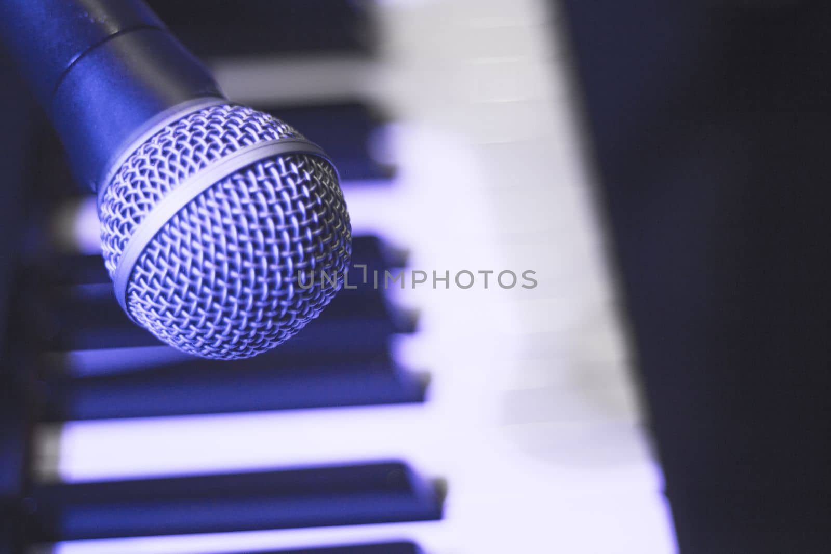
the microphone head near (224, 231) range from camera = 19.6 cm.
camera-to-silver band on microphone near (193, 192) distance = 19.4 cm.
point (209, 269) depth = 19.9 cm.
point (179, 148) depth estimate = 19.9 cm.
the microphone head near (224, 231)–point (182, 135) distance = 2.2 cm.
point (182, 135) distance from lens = 20.1 cm.
